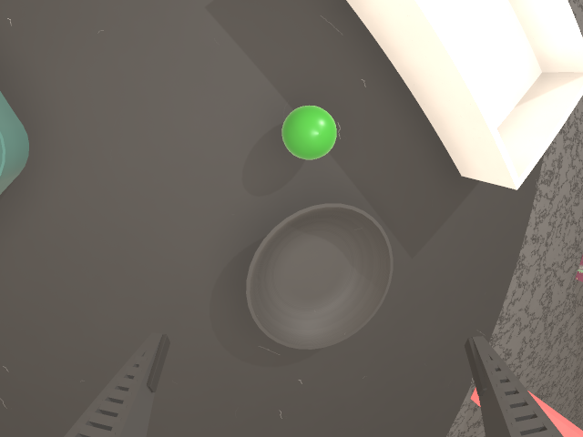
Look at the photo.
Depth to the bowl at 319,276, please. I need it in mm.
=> Approximately 341 millimeters.
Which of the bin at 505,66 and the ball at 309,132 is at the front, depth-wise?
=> The closer one is the ball.
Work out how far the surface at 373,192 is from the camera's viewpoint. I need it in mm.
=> Depth: 342 millimeters.
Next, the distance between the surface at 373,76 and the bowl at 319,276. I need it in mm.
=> Estimated: 190 millimeters.
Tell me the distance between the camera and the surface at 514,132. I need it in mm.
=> About 345 millimeters.
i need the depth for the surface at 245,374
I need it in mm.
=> I'd say 349 millimeters.
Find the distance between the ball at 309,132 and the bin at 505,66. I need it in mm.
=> They're about 273 millimeters apart.
